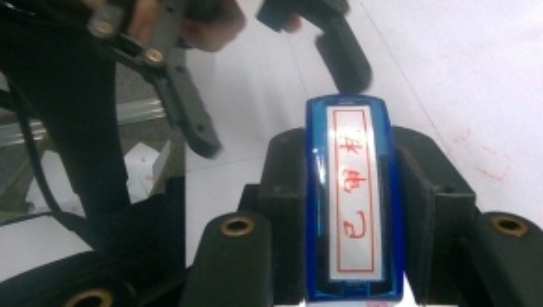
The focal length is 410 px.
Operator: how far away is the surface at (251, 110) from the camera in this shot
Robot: around 13.9 in
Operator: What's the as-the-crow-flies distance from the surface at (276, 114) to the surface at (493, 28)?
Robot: around 9.7 in
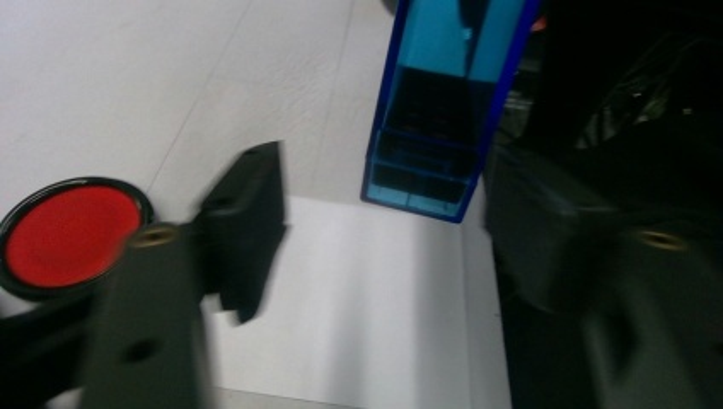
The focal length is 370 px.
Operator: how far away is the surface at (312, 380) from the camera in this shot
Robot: around 6.4 in
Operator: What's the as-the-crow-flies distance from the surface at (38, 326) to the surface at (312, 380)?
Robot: around 4.7 in
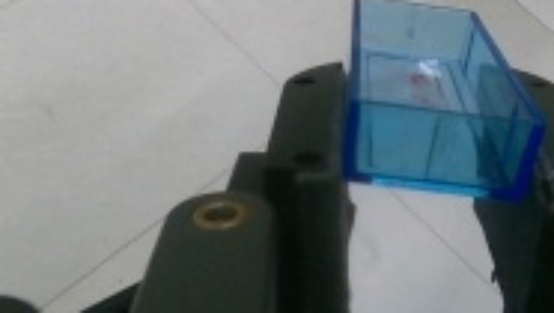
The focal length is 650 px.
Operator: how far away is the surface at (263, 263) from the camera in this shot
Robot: around 2.8 in
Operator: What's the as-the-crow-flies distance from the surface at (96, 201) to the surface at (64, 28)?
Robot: around 2.5 in
